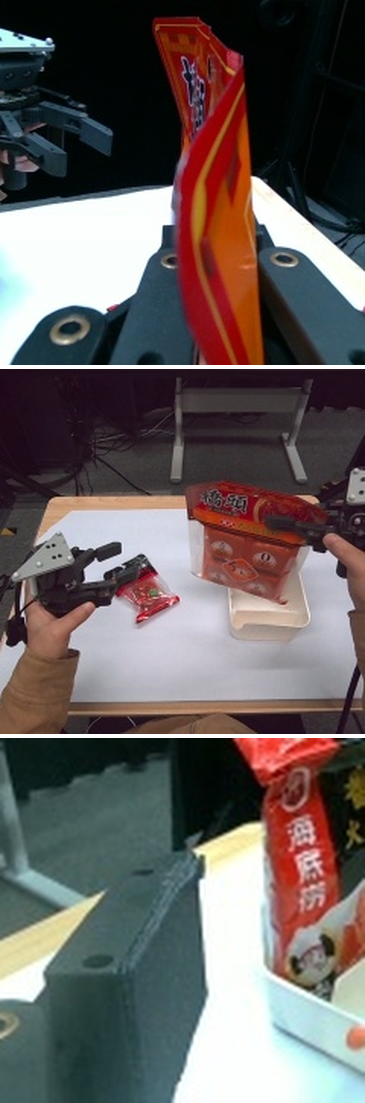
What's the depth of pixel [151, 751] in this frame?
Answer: 9.5 feet
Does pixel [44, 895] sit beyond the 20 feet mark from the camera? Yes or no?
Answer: no
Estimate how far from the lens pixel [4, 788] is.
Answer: 6.3 feet
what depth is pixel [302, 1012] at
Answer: 1.3 feet
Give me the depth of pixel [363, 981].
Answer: 1.4 feet
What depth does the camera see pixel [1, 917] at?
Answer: 6.4 feet
